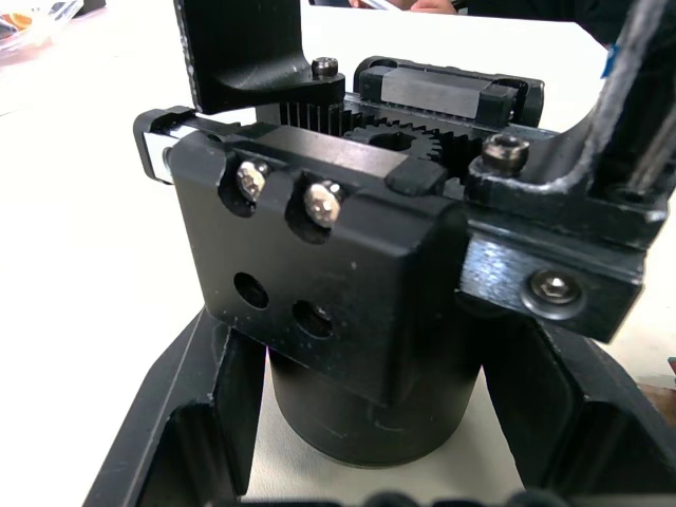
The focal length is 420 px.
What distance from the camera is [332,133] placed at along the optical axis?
0.08m

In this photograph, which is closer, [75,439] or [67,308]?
[75,439]

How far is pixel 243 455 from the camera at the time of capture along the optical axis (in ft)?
0.22

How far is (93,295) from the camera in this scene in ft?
0.40

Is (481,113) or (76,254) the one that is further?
(76,254)

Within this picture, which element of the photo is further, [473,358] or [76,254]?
[76,254]

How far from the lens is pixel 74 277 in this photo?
0.13 meters

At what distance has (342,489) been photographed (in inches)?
3.28

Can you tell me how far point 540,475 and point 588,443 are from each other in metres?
0.01

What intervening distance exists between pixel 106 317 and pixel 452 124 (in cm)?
10.4

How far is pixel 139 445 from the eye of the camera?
0.174ft

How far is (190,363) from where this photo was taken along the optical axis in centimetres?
6.2

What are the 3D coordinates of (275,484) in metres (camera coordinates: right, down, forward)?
(-0.013, 0.047, 0.084)

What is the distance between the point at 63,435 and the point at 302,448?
52 mm

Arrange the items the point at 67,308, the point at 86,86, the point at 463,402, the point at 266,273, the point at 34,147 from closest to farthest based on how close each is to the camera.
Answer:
the point at 266,273 → the point at 463,402 → the point at 67,308 → the point at 34,147 → the point at 86,86

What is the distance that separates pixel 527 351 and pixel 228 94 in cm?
6.3

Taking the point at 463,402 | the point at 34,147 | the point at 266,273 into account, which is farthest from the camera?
the point at 34,147

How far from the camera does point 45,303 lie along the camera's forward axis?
12.0cm

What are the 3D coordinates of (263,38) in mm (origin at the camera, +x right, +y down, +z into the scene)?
(-12, -34, 67)

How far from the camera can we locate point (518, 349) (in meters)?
0.07

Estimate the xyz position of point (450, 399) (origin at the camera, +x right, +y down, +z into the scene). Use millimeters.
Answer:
(20, 27, 75)

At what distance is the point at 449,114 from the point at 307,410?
59mm
